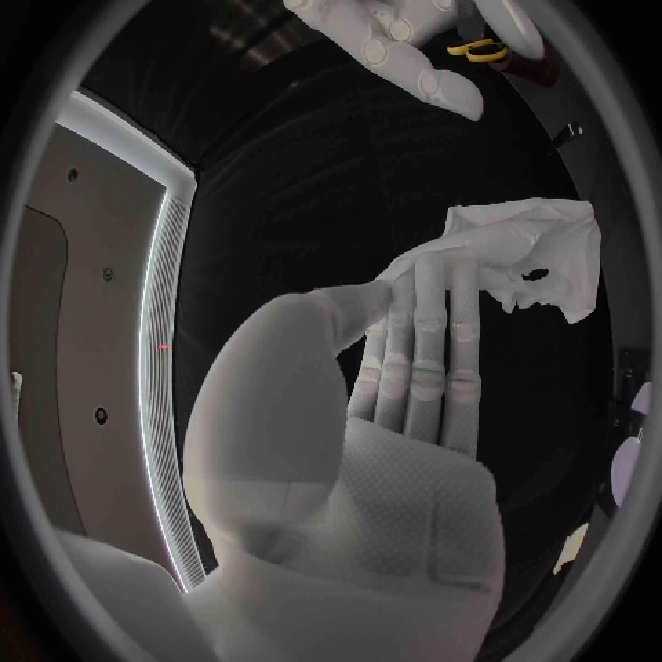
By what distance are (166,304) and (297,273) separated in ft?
3.33

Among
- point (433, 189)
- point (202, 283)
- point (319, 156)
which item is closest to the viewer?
point (433, 189)

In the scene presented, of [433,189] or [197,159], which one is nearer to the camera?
[433,189]

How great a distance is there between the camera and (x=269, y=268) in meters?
0.67

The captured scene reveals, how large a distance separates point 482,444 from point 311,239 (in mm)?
736

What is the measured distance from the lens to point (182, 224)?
98.2 cm

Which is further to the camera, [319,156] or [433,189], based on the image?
[319,156]

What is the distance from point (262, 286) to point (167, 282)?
34.14 inches

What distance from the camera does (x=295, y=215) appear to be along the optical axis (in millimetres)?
632

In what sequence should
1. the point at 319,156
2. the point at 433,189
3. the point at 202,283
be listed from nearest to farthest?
the point at 433,189, the point at 319,156, the point at 202,283

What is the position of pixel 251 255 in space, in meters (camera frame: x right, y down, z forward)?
(-0.336, -0.257, 0.707)

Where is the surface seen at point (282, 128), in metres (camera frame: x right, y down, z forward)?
(-0.251, -0.810, 0.695)

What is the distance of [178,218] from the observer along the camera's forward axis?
0.95 metres

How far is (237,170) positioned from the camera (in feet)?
2.62

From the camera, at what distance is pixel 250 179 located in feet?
2.46

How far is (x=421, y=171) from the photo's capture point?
47.1 centimetres

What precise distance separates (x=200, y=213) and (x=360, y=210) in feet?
3.49

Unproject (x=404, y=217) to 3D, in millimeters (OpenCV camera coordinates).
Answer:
(215, -276, 490)

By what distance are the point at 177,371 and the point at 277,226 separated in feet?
3.23

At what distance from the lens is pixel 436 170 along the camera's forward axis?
0.45 m

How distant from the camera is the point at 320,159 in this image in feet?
1.99

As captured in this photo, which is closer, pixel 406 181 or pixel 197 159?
pixel 406 181

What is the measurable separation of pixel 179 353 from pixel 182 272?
426 mm
